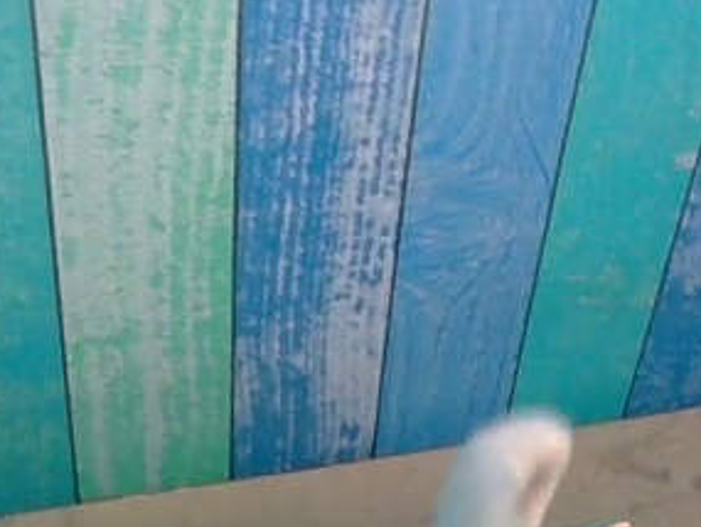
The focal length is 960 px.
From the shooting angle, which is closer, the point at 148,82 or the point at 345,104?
the point at 148,82

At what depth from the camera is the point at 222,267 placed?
0.524 metres

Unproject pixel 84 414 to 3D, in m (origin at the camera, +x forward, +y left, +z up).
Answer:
(0.536, 0.152, -0.086)

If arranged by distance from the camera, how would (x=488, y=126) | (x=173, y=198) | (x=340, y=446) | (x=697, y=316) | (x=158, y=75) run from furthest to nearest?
1. (x=697, y=316)
2. (x=340, y=446)
3. (x=488, y=126)
4. (x=173, y=198)
5. (x=158, y=75)

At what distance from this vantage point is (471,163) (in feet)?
1.791

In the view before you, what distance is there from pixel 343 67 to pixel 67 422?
9.74 inches

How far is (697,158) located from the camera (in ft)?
1.959

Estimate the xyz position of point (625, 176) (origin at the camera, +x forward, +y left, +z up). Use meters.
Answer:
(0.586, -0.163, 0.050)

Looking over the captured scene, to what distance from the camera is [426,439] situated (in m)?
0.631

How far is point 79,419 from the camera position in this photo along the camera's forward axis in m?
0.537

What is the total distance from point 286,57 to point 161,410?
0.695ft

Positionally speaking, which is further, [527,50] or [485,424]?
[485,424]

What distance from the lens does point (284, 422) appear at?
1.921ft

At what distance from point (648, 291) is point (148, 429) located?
331 millimetres

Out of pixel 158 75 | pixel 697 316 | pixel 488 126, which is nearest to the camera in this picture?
pixel 158 75

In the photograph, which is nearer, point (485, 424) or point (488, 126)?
point (488, 126)

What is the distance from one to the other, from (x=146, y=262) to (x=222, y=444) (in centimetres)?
13.4

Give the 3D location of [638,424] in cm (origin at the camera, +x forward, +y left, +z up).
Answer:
(65.4, -19.5, -11.0)

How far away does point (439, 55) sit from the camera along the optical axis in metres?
0.510

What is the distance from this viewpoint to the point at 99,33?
44.8 centimetres

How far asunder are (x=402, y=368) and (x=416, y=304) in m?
0.045

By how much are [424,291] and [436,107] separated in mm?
112

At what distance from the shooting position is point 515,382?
0.634m
